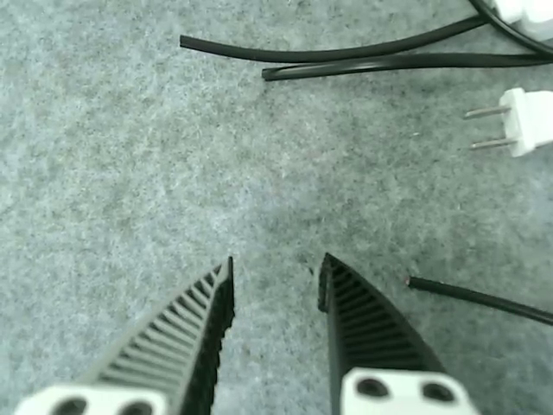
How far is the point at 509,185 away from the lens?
15.1 cm

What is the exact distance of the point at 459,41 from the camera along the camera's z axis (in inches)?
6.50

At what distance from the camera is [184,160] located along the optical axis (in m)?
0.17

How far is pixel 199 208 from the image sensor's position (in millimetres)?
169

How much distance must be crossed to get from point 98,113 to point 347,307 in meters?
0.15

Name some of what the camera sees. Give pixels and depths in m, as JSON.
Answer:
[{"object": "loose two-prong plug", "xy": [529, 121], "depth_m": 0.141}]

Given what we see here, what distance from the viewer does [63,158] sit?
0.18 m

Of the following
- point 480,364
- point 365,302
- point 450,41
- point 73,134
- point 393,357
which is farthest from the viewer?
point 73,134

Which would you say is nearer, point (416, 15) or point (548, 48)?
point (548, 48)

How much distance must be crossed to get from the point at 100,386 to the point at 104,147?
13.3cm

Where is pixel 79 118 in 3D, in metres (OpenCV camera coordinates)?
(-0.093, -0.043, 0.188)

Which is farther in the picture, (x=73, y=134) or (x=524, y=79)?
(x=73, y=134)

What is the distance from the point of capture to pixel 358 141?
0.16 metres

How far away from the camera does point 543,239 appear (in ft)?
0.48

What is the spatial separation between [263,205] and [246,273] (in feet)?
0.10

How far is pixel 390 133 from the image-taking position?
162mm

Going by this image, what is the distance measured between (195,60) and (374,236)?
0.377ft

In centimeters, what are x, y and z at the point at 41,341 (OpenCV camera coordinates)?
(-10.1, 5.8, 16.9)
